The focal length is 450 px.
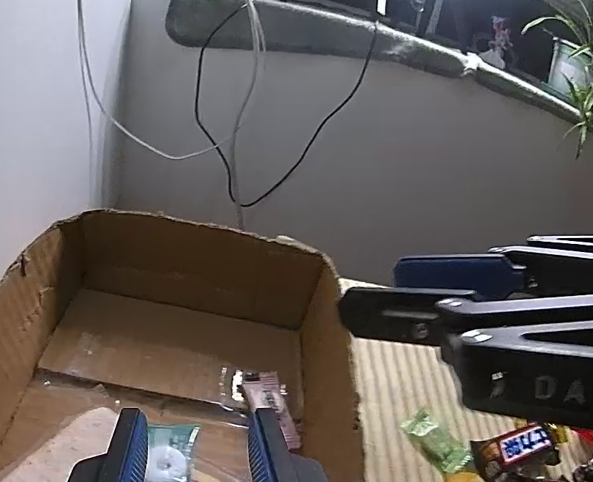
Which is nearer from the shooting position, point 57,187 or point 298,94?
point 57,187

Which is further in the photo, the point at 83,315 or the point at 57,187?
the point at 57,187

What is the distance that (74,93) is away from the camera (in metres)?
0.366

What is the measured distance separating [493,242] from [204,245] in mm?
629

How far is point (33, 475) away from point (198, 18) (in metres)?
0.542

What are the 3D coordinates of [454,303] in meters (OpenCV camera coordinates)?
(0.048, 0.017, 0.129)

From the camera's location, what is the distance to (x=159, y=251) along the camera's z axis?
0.271 meters

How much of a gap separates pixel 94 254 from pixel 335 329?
6.28 inches

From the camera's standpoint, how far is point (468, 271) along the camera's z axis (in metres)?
0.174

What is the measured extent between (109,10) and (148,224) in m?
0.310

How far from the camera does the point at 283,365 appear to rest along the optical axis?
0.872 feet

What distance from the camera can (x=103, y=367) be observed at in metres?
0.223

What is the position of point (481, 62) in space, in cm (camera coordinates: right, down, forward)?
(29.0, -27.3, 60.7)

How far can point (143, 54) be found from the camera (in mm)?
543

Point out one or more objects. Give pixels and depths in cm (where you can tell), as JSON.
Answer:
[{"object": "open cardboard box", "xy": [31, 325], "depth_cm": 20.9}, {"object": "white ring", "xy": [167, 464]}, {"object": "pink candy wrapper", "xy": [270, 398]}, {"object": "green candy", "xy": [430, 439], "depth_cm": 24.8}, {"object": "window ledge", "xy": [317, 32]}]

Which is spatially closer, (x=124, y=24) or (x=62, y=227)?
(x=62, y=227)

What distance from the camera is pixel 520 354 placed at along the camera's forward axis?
90 millimetres

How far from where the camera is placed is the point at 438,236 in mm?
736
